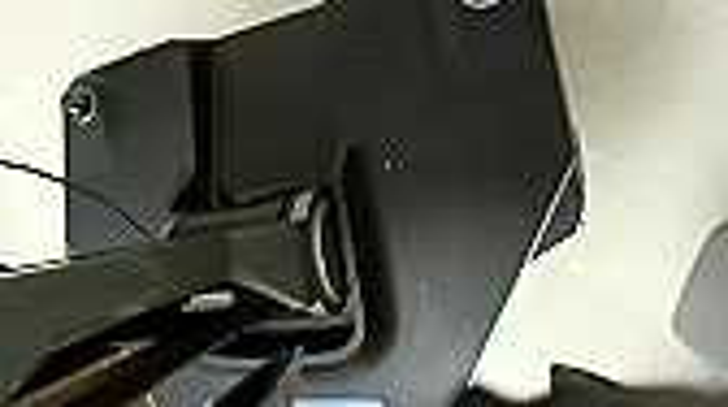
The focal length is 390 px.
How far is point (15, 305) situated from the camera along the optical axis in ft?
0.491

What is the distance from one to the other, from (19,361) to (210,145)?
0.391 m

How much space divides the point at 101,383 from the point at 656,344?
70.2 cm

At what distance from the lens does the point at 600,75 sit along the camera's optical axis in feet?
1.983

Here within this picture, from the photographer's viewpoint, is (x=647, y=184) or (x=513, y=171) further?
(x=647, y=184)

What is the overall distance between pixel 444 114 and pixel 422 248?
13.9 centimetres

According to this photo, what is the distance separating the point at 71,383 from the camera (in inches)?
7.23

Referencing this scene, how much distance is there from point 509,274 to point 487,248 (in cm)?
3.1

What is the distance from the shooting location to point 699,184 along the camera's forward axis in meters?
0.581

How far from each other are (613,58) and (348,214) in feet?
1.636

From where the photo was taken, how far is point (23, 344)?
0.493ft

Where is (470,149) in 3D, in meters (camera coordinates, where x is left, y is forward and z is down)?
(-0.105, 0.391, -0.054)

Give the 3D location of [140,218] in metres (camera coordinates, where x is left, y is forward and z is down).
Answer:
(0.289, 0.500, 0.020)

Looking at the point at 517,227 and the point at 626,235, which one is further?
the point at 626,235

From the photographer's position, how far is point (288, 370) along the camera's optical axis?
4.69 inches

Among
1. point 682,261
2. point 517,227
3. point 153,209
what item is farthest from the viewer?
point 682,261

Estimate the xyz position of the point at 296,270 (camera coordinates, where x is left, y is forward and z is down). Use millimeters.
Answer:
(56, 322, 56)

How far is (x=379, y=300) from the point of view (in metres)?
0.391

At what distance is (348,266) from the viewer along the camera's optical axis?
1.227 ft

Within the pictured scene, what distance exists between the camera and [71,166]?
544 mm

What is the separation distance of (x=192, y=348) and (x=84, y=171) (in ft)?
1.443

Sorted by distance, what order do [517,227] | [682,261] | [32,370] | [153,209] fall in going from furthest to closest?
[682,261] → [153,209] → [517,227] → [32,370]

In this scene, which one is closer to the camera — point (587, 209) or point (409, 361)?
point (409, 361)
